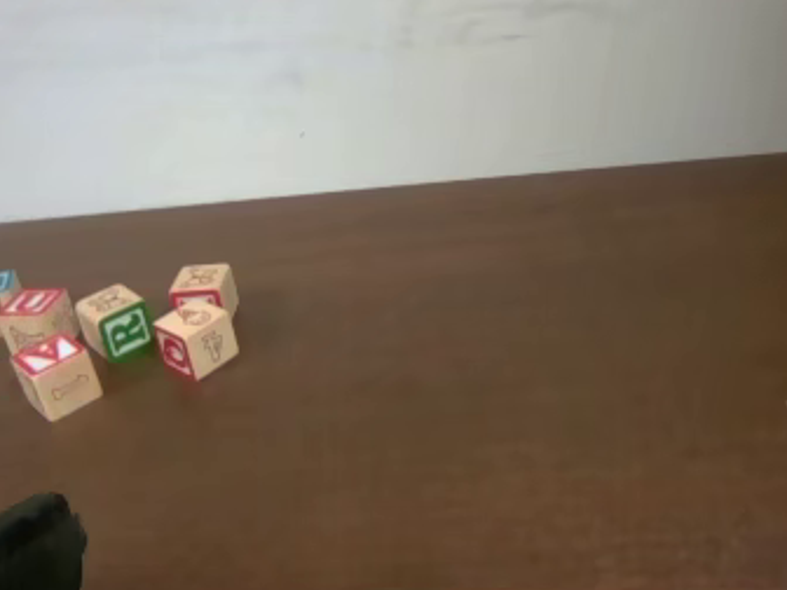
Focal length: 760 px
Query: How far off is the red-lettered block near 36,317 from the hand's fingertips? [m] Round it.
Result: 0.41
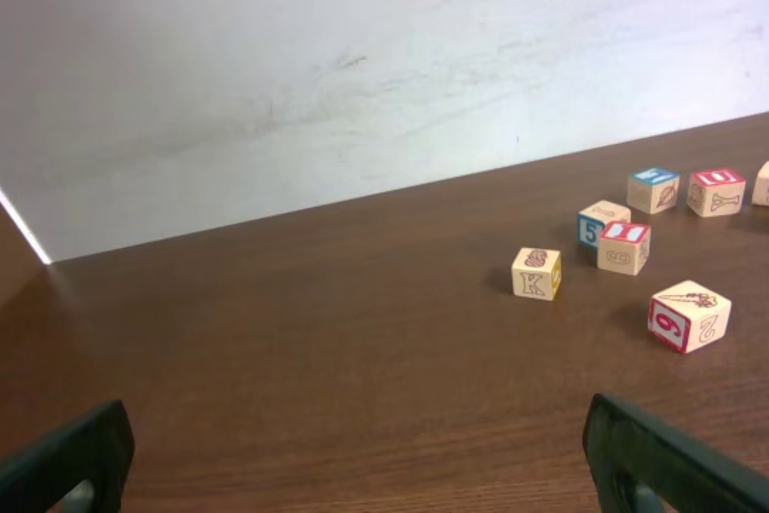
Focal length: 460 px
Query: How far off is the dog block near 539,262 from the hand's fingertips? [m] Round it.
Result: 0.30
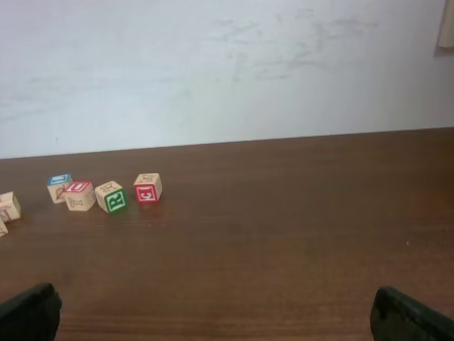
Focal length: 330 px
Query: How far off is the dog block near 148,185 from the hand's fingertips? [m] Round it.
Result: 0.37
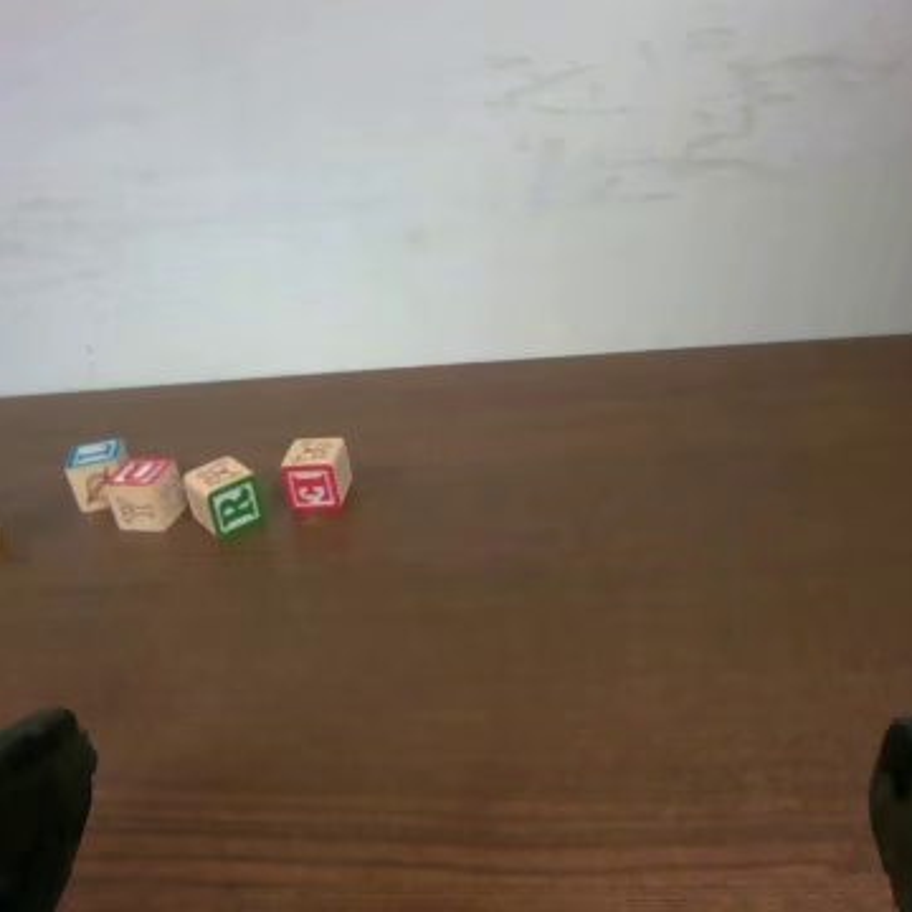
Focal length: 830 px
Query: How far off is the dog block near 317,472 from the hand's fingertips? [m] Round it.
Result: 0.37
